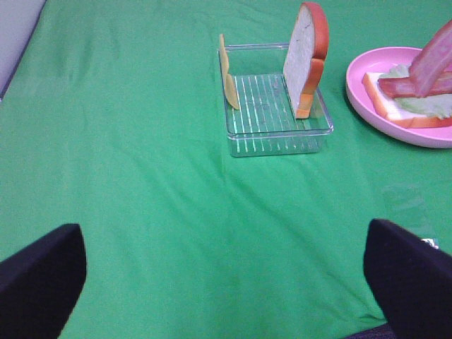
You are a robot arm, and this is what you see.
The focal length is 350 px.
Is it false that the bacon strip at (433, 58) sits left of the photo's centre? Return JSON. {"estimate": "yes"}
If I slice the image with a vertical cut through the gripper, which piece, left or right, would not contain the bacon strip? Return JSON. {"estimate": "left"}
